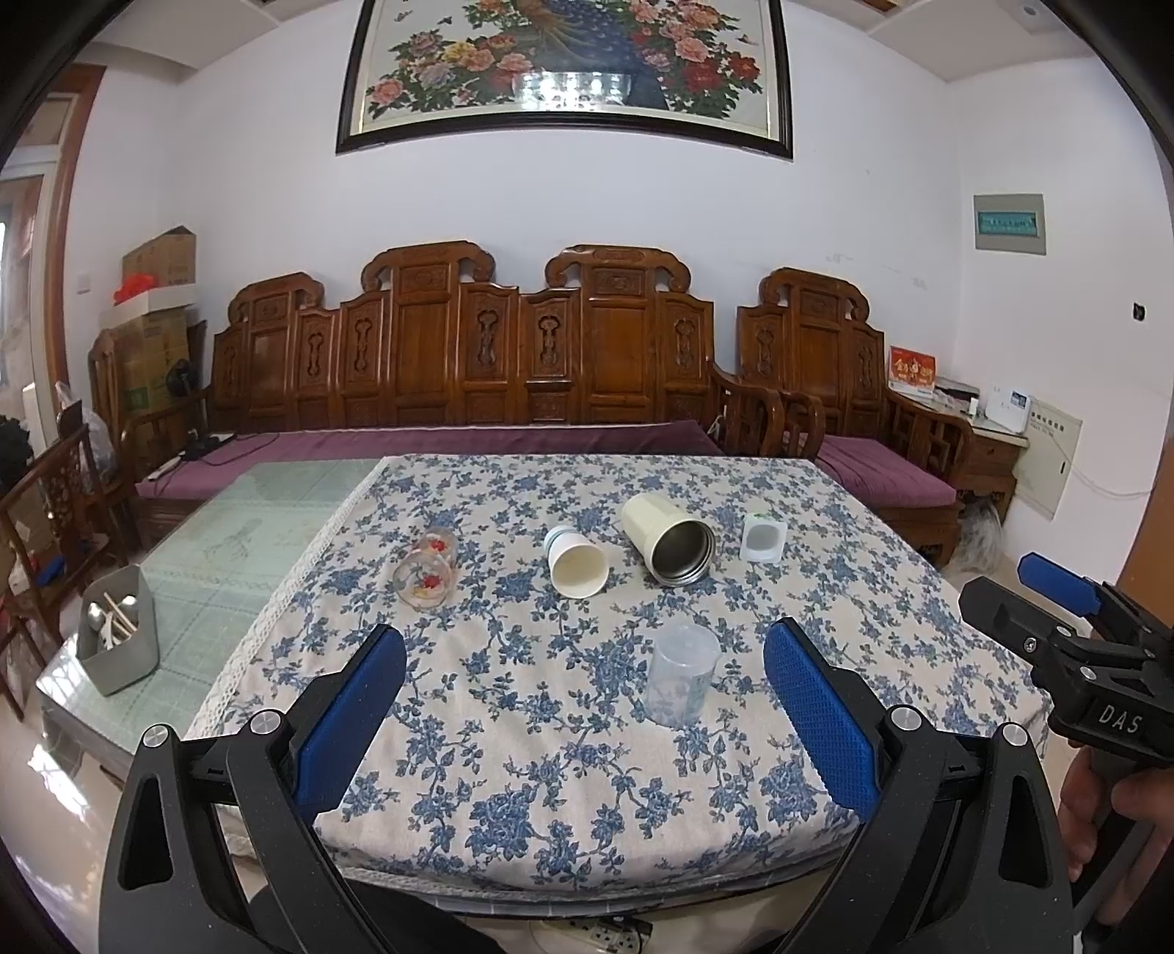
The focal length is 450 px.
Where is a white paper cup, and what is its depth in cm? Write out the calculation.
Location: (577, 561)
Endpoints: (548, 568), (605, 553)
Size in the image = sqrt((605 - 548)^2 + (568 - 553)^2) = 59 px
True size: about 6.7 cm
Distance from the camera = focal length * true size / size in the image = 450 * 6.7 / 59 = 51.1 cm
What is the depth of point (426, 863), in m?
0.233
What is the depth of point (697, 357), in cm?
154.8
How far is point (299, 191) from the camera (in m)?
1.251
